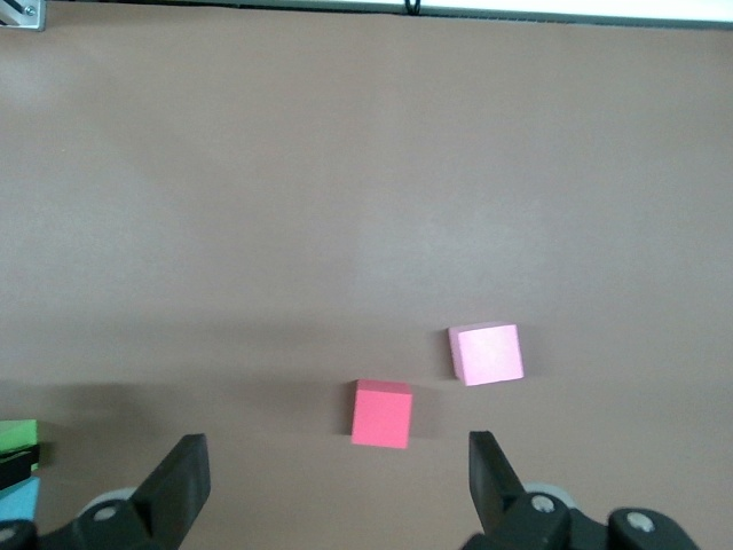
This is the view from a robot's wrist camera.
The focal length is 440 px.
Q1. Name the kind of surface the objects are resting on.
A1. A plain, smooth greyish-beige surface

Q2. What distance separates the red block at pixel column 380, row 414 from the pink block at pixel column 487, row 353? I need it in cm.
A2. 13.3 cm

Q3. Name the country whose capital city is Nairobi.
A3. Kenya

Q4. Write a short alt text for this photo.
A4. Colorful blocks rest on a plain surface in front of a robot's black gripper fingers.

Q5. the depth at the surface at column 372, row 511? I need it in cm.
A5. 53.7 cm

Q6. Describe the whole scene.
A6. A light pink block and a deeper pinkish-red block sit on a plain greyish-beige surface, casting soft shadows. Black gripper fingers reach in from the bottom edge, and green and blue objects are partly visible at the lower left. A bright strip runs along the top of the view.

